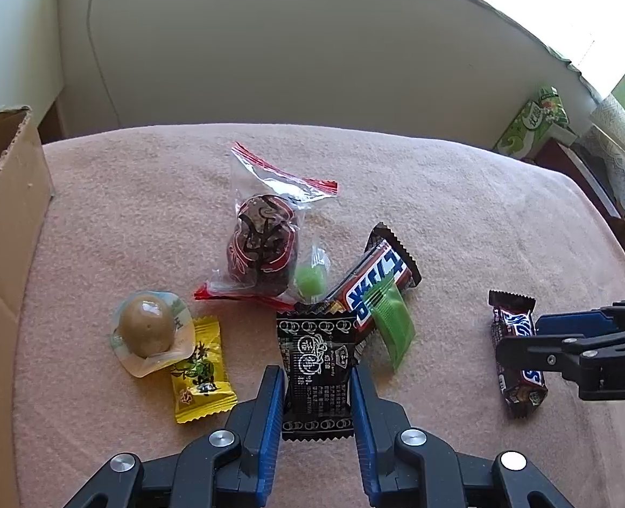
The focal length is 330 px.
1. Which object lies further away from the lens, the spot at (x=532, y=60) or the yellow wrapped candy at (x=203, y=377)? Answer in a sentence.
Of the spot at (x=532, y=60) and the yellow wrapped candy at (x=203, y=377), the one sitting further away is the spot at (x=532, y=60).
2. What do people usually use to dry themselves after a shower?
A towel
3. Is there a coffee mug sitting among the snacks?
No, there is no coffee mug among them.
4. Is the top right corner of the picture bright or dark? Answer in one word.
Bright
5. How much distance separates the camera from the dark round cake at (x=265, y=245)? Round it. Answer in a sentence.
The distance between the lens and the dark round cake at (x=265, y=245) is 14 cm.
6. ok so the green translucent sachet at (x=394, y=323) and the green patterned carton at (x=534, y=126), which one is further away from the camera in this shot
Answer in a sentence.
Between the green patterned carton at (x=534, y=126) and the green translucent sachet at (x=394, y=323), the one that lies farther from the camera is the green patterned carton.
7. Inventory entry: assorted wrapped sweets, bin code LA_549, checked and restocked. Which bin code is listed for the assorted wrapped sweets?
LA_549
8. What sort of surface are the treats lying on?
A soft, pinkish fabric
